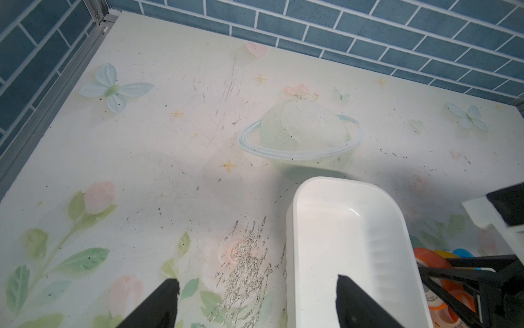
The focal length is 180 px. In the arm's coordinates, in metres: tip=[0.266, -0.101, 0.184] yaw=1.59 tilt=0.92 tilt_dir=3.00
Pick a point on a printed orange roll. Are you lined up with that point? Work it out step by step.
Printed orange roll: pixel (428, 258)
Where the gripper would land, going straight down: (230, 270)
Offset right in the image ≈ 0.280 m
Offset up in the image ≈ 0.014 m
Image right, in the arm's axes = (cos(yaw), sin(yaw)) = (cos(1.59), sin(1.59)) = (-0.019, 1.000)
Image up, in the arm's axes = (-sin(yaw), cos(yaw)) = (-1.000, -0.019)
Move = offset right * image right + offset up * image up = 0.280 * (-0.019, 1.000) + 0.014 * (-1.000, -0.019) = (-0.019, 0.280) m
Target = tip + move = (0.266, -0.101) + (-0.019, 0.280) = (0.247, 0.179) m
Distance to move = sqrt((-0.019)^2 + 0.280^2) = 0.281 m
Lined up (within 0.02 m)? 0.281 >= 0.02, so no
